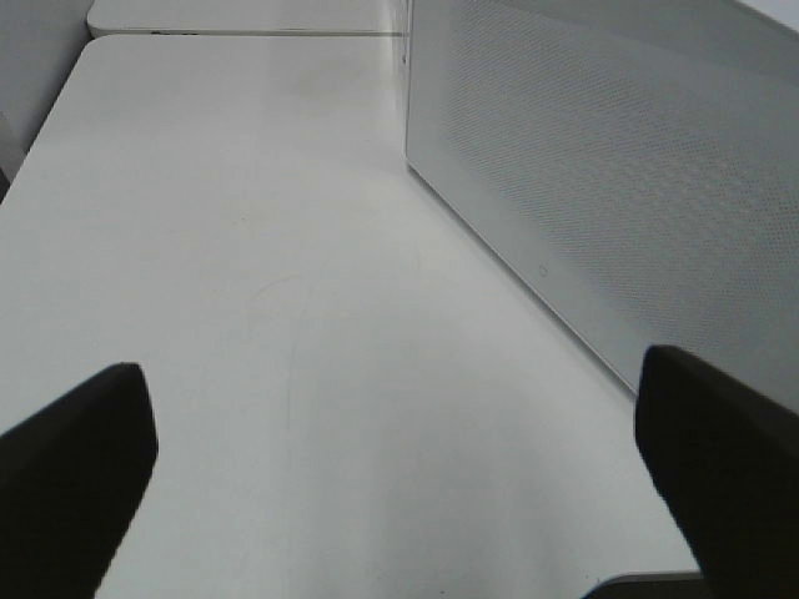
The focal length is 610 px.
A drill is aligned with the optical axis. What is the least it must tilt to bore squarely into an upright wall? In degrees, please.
approximately 52 degrees
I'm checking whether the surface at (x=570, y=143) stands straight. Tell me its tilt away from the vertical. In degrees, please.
approximately 1 degree
